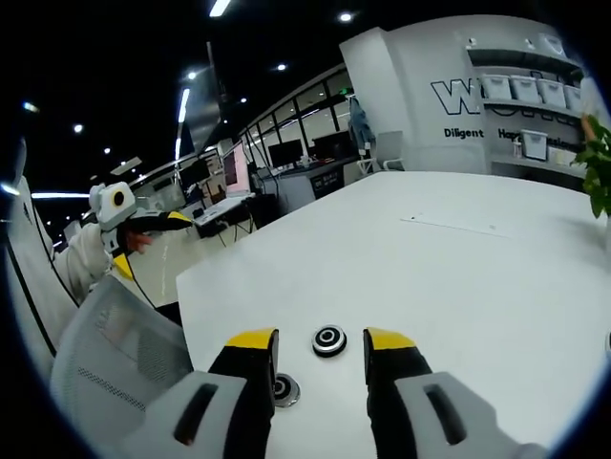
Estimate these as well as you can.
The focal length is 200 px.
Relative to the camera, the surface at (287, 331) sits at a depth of 27.6 centimetres.
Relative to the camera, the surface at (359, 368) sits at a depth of 19.4 centimetres.
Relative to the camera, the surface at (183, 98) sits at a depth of 198.6 centimetres.
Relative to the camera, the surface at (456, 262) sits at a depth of 29.7 centimetres.
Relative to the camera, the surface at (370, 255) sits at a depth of 40.2 centimetres.
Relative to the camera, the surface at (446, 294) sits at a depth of 24.9 centimetres.
